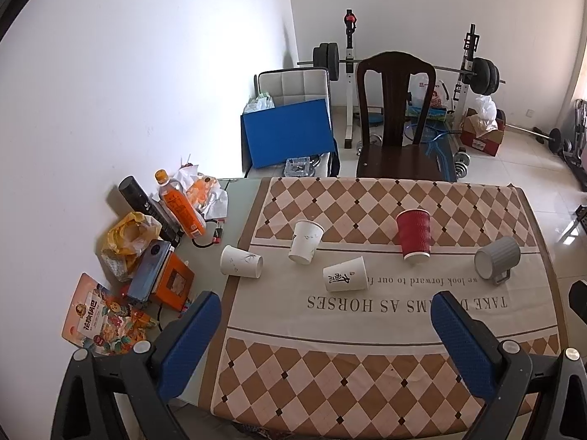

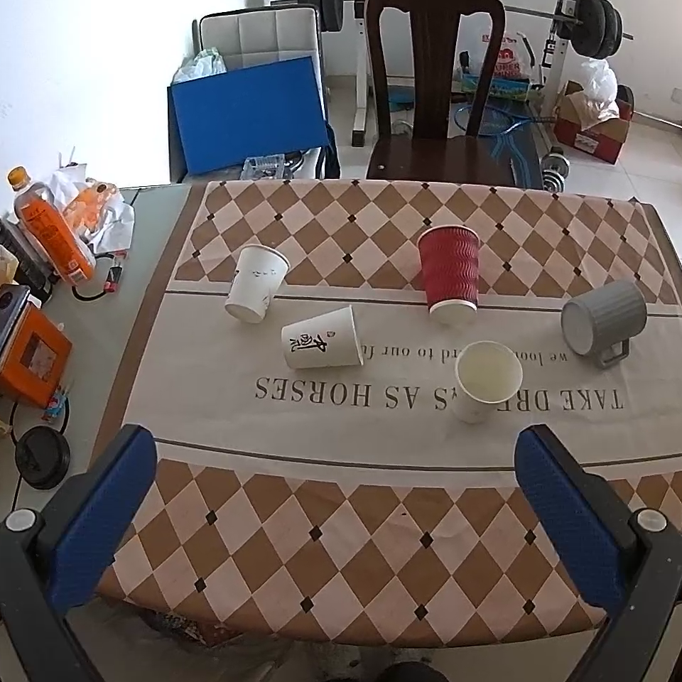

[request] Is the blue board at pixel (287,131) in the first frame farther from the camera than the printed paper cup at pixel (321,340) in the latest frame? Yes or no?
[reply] yes
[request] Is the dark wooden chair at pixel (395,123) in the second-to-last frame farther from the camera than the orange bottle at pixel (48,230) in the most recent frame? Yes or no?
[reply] yes
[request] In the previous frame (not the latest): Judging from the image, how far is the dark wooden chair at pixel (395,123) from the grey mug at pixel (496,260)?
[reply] 41.1 in
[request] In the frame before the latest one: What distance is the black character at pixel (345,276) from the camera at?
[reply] 20.8 in
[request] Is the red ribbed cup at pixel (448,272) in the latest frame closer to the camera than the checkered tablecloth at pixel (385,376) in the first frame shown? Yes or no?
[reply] no
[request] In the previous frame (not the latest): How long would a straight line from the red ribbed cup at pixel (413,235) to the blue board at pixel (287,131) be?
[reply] 37.0 in
